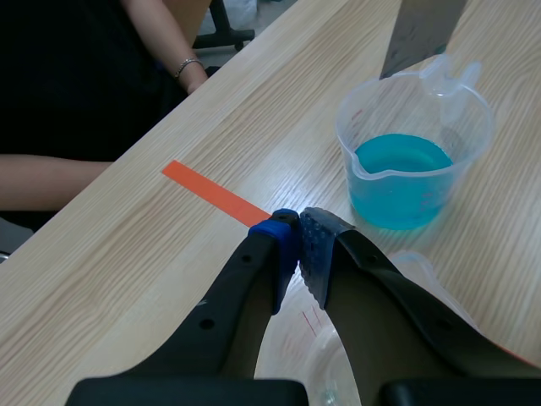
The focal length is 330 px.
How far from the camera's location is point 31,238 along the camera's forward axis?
33.2 cm

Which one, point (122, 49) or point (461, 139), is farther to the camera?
point (122, 49)

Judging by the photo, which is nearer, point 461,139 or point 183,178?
point 461,139

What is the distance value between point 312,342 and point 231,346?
0.615 feet

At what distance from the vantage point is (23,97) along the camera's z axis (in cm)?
44.1

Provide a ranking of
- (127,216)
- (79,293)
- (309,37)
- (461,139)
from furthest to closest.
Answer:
(309,37)
(127,216)
(79,293)
(461,139)

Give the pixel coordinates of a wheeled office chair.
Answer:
(221, 38)

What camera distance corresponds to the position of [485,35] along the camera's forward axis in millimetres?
371

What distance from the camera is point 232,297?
0.238 ft

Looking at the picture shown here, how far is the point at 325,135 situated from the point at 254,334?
27.9 cm

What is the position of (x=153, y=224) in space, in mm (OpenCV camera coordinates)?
(-113, 14, 312)

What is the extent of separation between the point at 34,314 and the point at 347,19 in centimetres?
48.4

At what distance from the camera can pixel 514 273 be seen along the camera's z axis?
0.23m

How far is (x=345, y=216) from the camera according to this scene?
0.28 meters

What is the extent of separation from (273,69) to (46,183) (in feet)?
1.16

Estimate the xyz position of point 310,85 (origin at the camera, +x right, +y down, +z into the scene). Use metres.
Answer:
(0.043, -0.143, 0.380)

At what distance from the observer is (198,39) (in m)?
1.75

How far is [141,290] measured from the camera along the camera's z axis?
277 millimetres
